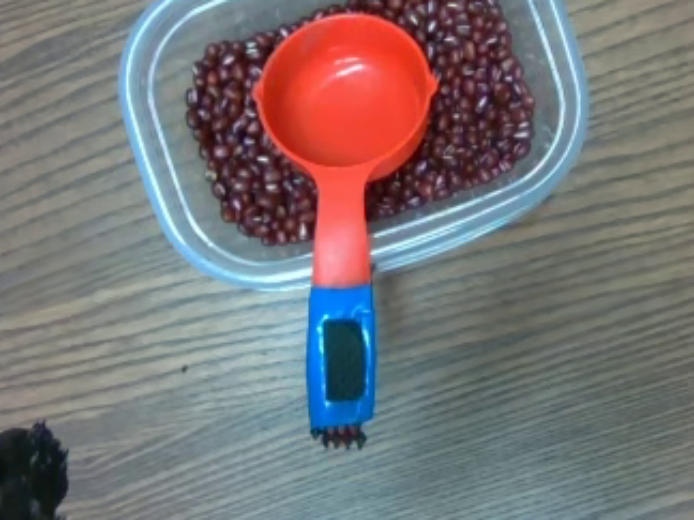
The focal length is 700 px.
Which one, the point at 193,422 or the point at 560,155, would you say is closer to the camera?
the point at 560,155

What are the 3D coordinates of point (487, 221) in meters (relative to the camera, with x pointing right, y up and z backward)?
(0.050, 0.014, -0.244)

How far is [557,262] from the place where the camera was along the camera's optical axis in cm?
30.9

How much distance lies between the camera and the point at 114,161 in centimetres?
32.9

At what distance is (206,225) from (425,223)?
8.1cm

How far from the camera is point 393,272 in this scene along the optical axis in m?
0.32

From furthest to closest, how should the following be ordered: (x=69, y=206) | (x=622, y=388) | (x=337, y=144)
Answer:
1. (x=69, y=206)
2. (x=622, y=388)
3. (x=337, y=144)

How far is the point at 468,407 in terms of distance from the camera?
0.32 m

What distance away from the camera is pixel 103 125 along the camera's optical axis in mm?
328

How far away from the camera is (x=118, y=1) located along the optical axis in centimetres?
32.2

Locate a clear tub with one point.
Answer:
(151, 86)

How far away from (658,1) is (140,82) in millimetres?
223

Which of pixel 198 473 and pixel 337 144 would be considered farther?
pixel 198 473

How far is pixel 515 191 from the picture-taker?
0.792 ft

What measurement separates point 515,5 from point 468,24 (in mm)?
23

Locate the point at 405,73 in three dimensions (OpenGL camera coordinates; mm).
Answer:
(23, 73, -266)

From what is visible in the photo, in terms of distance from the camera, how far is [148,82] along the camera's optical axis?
0.821 feet

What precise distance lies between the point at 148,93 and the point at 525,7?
138 mm
